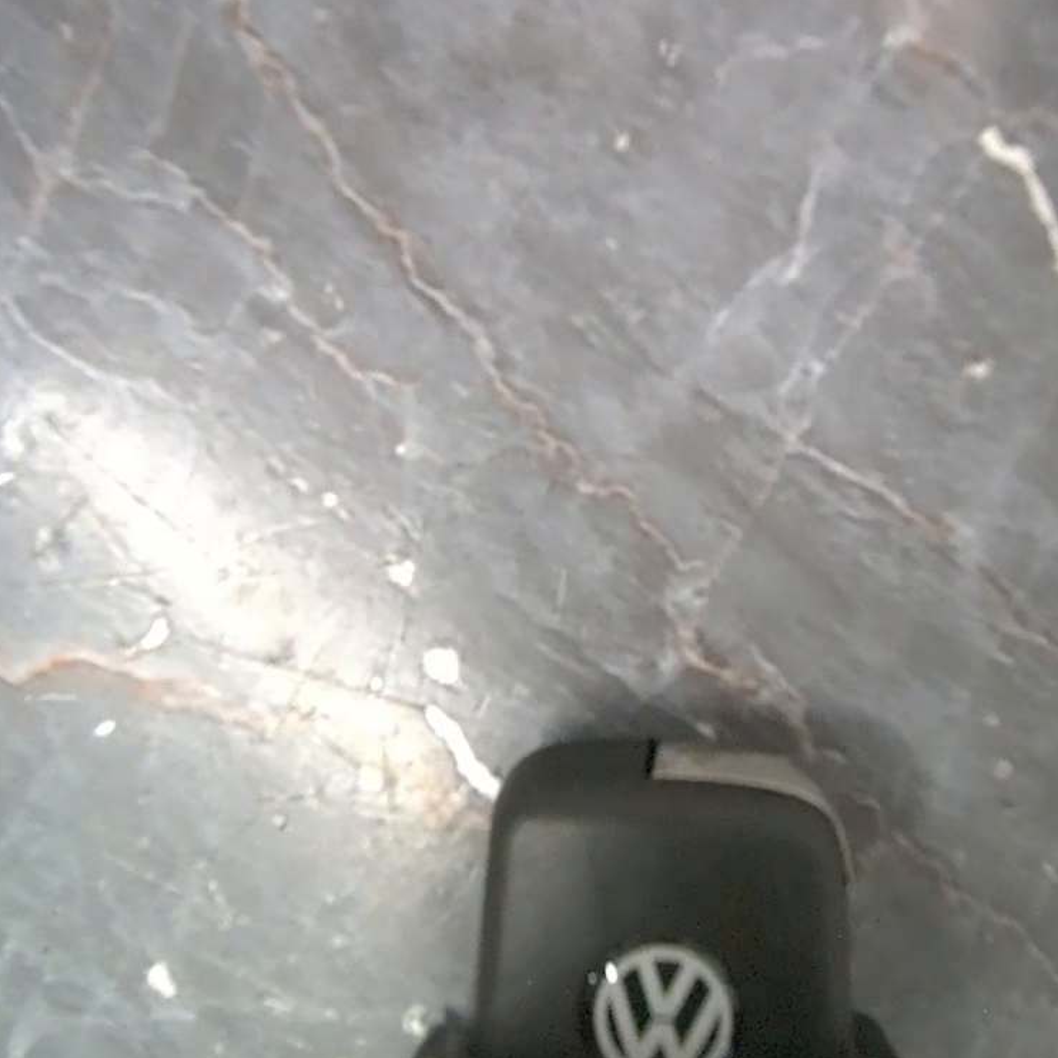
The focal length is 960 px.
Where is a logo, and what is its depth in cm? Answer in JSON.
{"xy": [660, 1014], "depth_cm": 8.0}
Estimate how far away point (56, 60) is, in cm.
9.3
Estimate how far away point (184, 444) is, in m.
0.096
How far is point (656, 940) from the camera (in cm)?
8.1
